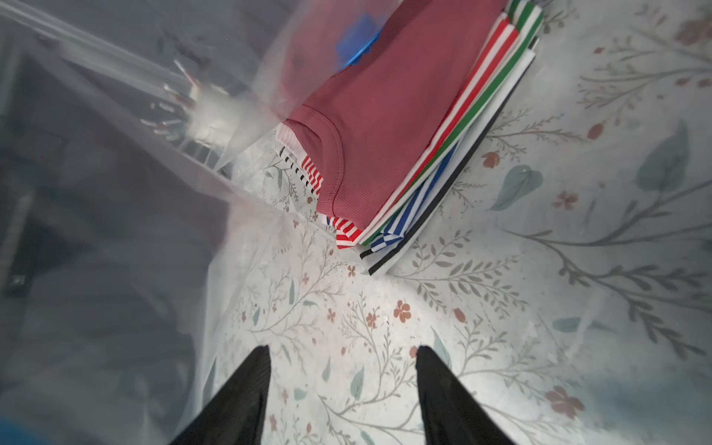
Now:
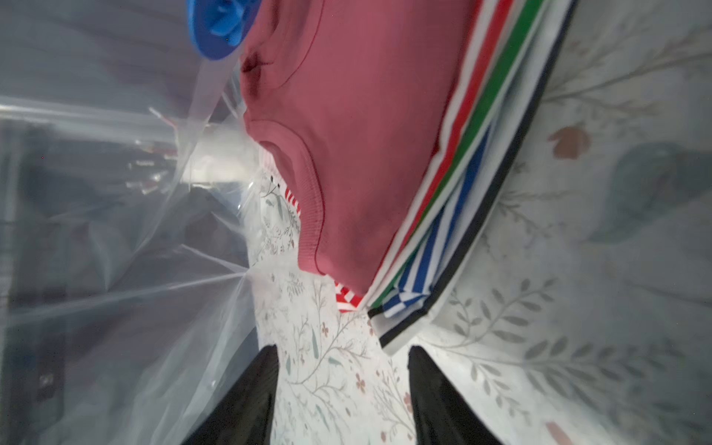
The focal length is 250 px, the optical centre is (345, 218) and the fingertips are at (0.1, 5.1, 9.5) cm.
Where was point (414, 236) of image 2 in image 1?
[404, 195]
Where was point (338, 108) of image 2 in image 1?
[366, 110]
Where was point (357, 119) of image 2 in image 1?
[379, 119]
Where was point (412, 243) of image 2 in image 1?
[402, 200]
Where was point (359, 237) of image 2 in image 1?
[369, 189]
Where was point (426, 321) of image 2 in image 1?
[396, 259]
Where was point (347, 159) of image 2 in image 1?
[367, 142]
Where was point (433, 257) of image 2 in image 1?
[411, 213]
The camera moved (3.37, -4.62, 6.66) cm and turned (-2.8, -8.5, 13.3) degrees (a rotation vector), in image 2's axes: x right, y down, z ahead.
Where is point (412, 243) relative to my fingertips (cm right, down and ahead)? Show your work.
Match in image 1: (402, 200)
Lens distortion: small
With the camera's turn undone = (402, 200) rotated by (2.8, 8.5, -13.3) degrees = (435, 169)
Parallax in y = 169 - 243 = -74 px
Pixels from centre = 169 - 218 = -49 px
Depth = (focal length * move down - pixels from centre * move ahead) / parallax = (250 * (-4.62) - (-49) * 6.66) / (-74) = (-1155 - (-326.34)) / (-74) = -828.66 / (-74) = 11.2 cm
Right of the camera = (x - centre x) * depth / focal length = (412 - 345) * 11.2 / 250 = 3.0 cm
Down from the camera = (y - centre y) * depth / focal length = (243 - 218) * 11.2 / 250 = 1.1 cm
From the fingertips = (right, down, depth) - fingertips = (3.0, 1.1, 11.2) - (0.1, 5.1, 9.5) = (2.9, -4.0, 1.7) cm
Between the fingers? no
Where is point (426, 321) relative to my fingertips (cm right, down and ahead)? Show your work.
Match in image 1: (396, 259)
Lens distortion: small
With the camera's turn undone = (396, 259) rotated by (2.8, 8.5, -13.3) degrees = (443, 230)
Parallax in y = 230 - 321 = -91 px
Pixels from centre = 230 - 218 = 12 px
Depth = (focal length * move down - pixels from centre * move ahead) / parallax = (250 * (-4.62) - 12 * 6.66) / (-91) = (-1155 - 79.92) / (-91) = -1234.92 / (-91) = 13.6 cm
Right of the camera: about 4.4 cm
Down from the camera: about 5.3 cm
From the fingertips = (right, down, depth) - fingertips = (4.4, 5.3, 13.6) - (0.1, 5.1, 9.5) = (4.3, 0.2, 4.1) cm
Between the fingers? no
